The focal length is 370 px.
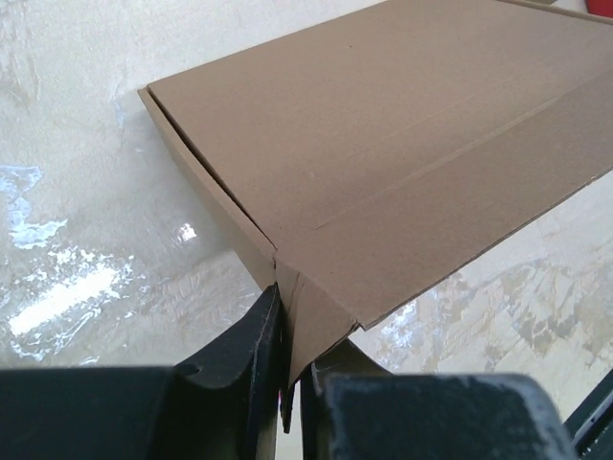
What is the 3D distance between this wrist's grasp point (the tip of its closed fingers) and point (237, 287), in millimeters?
153

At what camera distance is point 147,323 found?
10.59 inches

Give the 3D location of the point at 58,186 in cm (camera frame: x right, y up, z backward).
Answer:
(-17.6, 3.2, -25.6)

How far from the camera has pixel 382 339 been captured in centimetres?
33.0

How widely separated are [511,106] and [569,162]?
0.166 ft

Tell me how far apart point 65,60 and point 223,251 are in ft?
0.575

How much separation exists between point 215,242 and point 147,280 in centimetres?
5.5

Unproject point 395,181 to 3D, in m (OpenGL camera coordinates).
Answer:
(0.035, 0.022, -0.158)

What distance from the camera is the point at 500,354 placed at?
1.217 feet

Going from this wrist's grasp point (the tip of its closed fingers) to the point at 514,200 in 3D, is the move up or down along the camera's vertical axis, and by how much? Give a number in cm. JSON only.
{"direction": "up", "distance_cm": 3.6}

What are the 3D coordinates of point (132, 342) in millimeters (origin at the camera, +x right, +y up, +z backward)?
(-129, -78, -265)

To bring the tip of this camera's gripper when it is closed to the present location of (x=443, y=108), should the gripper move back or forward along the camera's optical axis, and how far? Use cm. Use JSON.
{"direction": "forward", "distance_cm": 4.3}

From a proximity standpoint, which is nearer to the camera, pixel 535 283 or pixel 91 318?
pixel 91 318

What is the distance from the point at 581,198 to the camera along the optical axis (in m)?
0.423

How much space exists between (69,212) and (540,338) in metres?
0.449

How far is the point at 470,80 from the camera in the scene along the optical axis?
0.675ft

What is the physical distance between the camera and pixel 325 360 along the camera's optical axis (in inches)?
3.09

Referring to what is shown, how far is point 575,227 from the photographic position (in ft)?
1.366

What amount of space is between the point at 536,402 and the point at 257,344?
67 mm

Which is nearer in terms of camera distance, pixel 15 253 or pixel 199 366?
pixel 199 366

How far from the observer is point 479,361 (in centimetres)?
36.2

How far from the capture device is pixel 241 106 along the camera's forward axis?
8.90 inches

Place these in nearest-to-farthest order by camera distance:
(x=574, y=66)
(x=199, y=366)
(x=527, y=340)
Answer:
(x=199, y=366) < (x=574, y=66) < (x=527, y=340)

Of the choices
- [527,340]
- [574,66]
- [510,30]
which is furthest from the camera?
[527,340]

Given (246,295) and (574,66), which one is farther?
(246,295)

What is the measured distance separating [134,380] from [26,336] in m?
0.275

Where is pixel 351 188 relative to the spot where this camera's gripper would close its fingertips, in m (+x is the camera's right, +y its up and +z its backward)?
(0.025, 0.044, -0.012)
